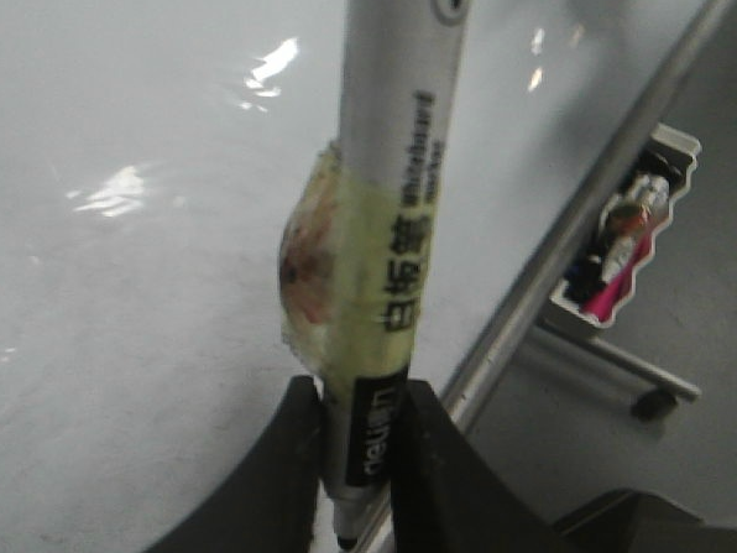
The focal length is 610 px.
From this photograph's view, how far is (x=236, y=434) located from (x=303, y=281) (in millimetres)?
101

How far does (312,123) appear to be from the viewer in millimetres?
201

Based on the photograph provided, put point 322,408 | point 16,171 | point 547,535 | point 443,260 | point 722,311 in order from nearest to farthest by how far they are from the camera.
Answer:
point 547,535 → point 322,408 → point 16,171 → point 443,260 → point 722,311

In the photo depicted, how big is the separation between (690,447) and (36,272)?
1231 millimetres

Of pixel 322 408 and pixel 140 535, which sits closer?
pixel 322 408

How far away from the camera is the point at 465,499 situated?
7.7cm

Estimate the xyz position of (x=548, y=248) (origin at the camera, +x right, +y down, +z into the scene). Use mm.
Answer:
(81, -13, 274)

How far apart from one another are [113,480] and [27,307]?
5.1cm

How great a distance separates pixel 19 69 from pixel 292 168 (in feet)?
0.260

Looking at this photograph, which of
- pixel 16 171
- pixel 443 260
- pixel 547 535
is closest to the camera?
pixel 547 535

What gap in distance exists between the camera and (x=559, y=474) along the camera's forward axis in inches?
41.77

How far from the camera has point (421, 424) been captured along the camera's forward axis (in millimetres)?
96

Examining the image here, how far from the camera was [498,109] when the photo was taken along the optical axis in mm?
258

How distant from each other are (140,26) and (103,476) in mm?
121

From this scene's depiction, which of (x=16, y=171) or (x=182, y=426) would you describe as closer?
(x=16, y=171)

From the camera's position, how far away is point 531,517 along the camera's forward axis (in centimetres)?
7.4

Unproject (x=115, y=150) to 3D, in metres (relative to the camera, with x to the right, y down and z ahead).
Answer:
(-0.068, -0.034, 0.163)

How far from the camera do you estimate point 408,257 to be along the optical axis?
7.9 centimetres

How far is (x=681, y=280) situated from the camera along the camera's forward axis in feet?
3.974

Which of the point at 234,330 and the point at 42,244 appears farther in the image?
the point at 234,330

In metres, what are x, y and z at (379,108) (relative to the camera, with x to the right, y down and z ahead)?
(0.001, -0.019, 0.067)

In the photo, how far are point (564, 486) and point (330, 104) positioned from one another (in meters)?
1.008

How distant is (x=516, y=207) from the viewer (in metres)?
0.266
